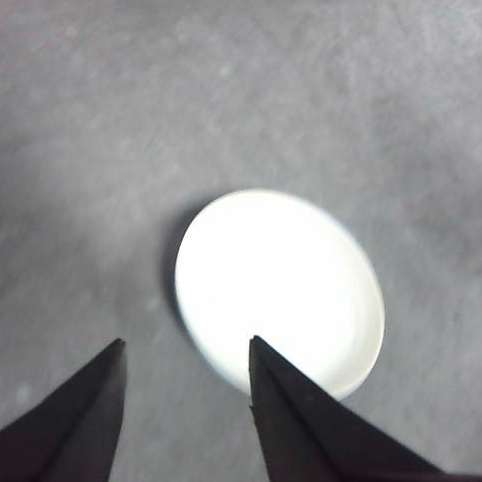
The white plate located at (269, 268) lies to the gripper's right.
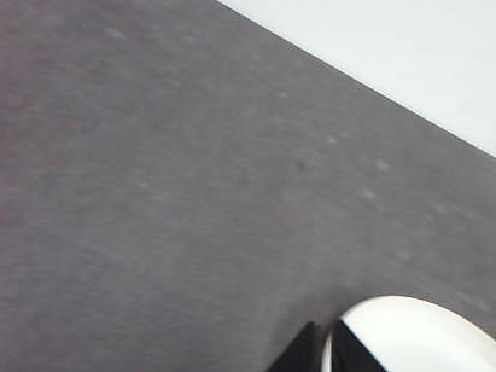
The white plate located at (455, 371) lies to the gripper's right.
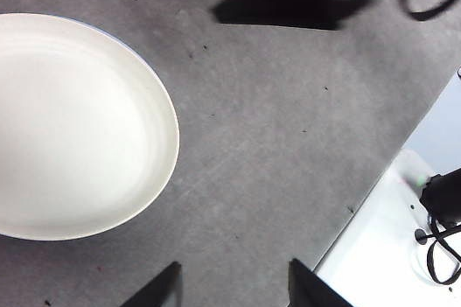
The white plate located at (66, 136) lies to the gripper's left.
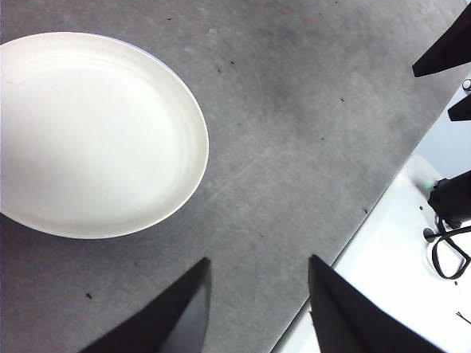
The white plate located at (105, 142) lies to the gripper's left.
